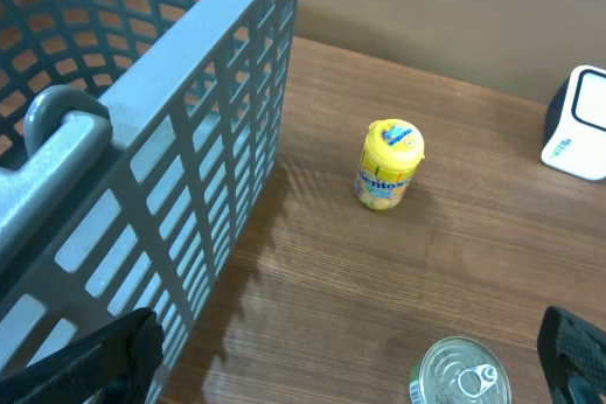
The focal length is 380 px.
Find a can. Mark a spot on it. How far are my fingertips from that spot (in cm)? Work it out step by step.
Where the fingertips would meet: pixel (346, 328), depth: about 9.5 cm
Can: pixel (458, 376), depth: about 30.1 cm
Forward = object depth - fingertip depth = 30.1 - 9.5 = 20.6 cm
Right of the fingertips: about 8.7 cm
Down from the fingertips: about 11.2 cm
Straight-line distance = sqrt(forward^2 + right^2 + down^2) = sqrt(20.6^2 + 8.7^2 + 11.2^2) = 25.0 cm
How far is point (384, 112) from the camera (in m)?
0.514
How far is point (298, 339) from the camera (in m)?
0.330
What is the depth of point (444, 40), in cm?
55.4
